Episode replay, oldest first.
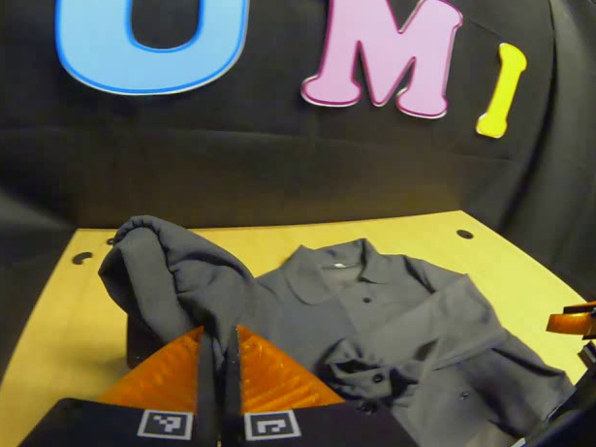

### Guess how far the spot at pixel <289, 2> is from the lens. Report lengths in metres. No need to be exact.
Around 0.37 metres.

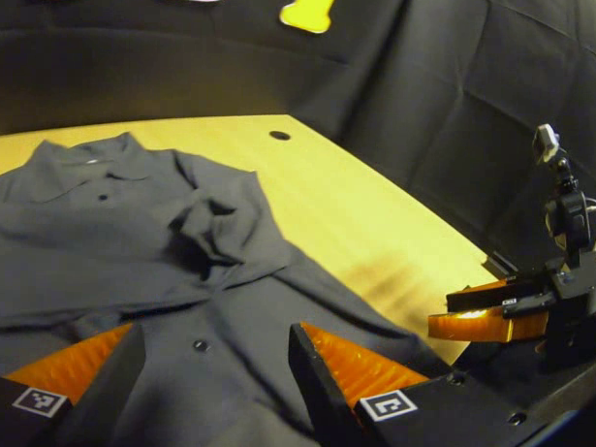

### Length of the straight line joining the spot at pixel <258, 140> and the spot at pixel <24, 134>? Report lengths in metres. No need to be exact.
Around 0.51 metres.

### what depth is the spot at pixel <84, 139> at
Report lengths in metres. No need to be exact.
Around 0.47 metres.

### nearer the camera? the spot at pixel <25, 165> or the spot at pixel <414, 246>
The spot at pixel <25, 165>.

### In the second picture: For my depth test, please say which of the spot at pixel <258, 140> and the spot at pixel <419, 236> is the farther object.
The spot at pixel <258, 140>.

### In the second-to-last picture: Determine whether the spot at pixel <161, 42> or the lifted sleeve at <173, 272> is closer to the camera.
The lifted sleeve at <173, 272>.

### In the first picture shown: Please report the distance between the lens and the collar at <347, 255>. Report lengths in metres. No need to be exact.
Around 0.64 metres.

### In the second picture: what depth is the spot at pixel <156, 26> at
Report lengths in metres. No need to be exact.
Around 0.41 metres.

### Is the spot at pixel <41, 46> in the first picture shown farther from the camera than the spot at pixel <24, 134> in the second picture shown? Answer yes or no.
No.

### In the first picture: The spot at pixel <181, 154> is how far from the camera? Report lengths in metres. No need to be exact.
Around 0.49 metres.

